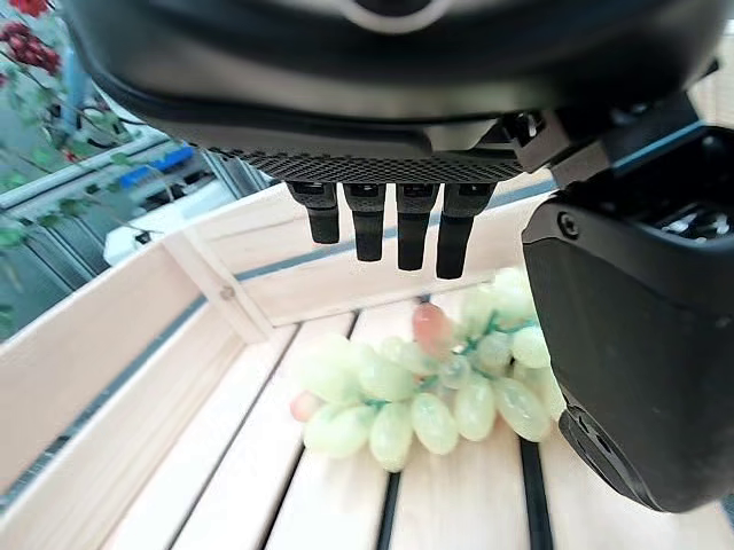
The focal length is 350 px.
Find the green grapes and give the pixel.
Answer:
[436, 391]

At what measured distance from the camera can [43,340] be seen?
0.780 ft

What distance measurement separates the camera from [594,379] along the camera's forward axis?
0.250 ft

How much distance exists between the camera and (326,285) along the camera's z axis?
1.117 feet

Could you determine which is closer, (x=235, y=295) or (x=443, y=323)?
(x=443, y=323)

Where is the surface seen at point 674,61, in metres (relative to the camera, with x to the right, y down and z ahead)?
(0.040, -0.031, 0.048)

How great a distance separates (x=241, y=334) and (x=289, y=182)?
0.897 ft

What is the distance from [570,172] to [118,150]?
3.419 feet

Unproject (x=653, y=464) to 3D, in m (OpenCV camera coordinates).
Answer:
(0.054, 0.036, 0.071)

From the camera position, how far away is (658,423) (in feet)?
0.215

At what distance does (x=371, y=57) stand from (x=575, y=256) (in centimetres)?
4.8

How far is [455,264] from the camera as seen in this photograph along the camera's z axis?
149mm

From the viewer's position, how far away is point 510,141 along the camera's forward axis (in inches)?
2.48

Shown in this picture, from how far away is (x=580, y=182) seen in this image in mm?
61

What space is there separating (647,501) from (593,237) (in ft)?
0.204

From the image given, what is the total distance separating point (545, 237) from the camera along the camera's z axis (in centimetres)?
7.0

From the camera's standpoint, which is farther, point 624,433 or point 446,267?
point 446,267

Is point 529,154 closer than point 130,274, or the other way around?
point 529,154
